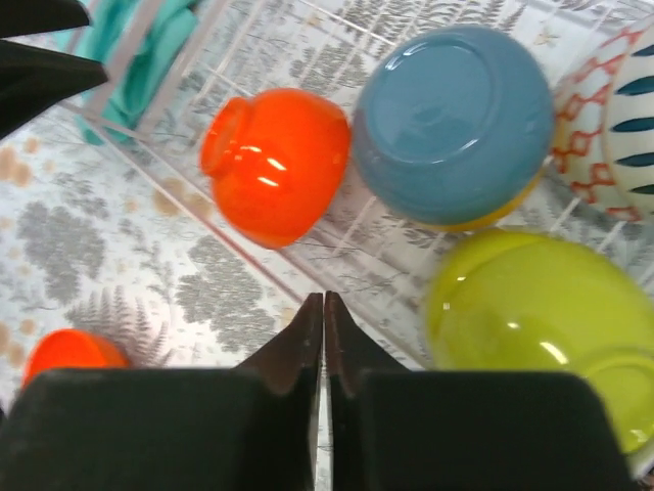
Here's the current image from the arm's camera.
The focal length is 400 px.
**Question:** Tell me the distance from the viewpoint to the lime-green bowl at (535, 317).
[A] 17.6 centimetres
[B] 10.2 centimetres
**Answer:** A

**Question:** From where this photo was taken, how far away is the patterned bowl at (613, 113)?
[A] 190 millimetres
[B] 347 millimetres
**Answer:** A

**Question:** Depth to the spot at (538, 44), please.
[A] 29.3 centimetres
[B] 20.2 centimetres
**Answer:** A

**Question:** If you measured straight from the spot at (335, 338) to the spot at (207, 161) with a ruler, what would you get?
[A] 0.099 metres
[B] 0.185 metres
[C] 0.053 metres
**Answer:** B

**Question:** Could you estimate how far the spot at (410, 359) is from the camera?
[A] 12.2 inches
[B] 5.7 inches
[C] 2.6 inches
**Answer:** A

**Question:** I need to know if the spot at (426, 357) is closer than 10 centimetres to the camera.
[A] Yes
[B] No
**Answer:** B

